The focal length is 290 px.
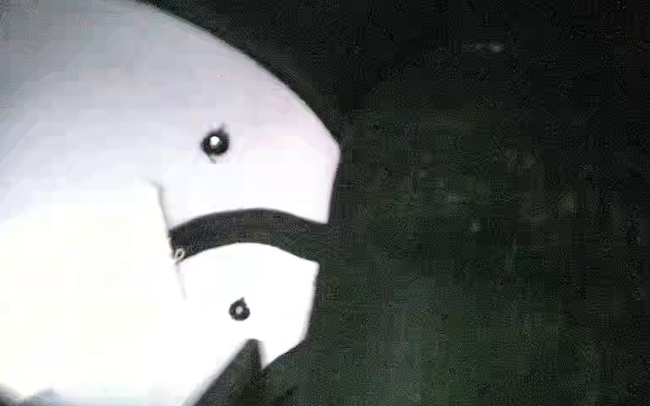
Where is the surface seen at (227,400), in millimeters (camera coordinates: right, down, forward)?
(-22, 43, 71)

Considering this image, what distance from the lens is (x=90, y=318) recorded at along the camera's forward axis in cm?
10.6

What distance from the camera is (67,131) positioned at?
0.091m

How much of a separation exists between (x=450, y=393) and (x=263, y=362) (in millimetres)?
58

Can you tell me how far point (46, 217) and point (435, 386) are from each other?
4.62 inches

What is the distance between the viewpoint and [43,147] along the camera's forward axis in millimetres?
90

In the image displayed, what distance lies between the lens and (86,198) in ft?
0.321

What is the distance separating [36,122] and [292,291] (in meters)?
0.097

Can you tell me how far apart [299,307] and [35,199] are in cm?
9.3

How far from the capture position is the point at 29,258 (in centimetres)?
9.4

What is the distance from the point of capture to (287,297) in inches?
5.03

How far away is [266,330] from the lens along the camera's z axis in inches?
4.99

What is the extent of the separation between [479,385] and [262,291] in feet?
0.288

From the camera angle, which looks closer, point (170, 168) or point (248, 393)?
point (248, 393)

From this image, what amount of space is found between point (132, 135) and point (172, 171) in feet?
0.052

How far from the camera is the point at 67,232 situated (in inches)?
3.83

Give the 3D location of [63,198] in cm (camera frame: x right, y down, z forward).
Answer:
(-7.9, -0.1, 9.5)

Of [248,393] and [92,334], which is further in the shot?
[92,334]

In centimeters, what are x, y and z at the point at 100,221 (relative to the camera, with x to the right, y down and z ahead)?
(-7.3, 0.5, 10.1)

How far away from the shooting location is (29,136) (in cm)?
8.8
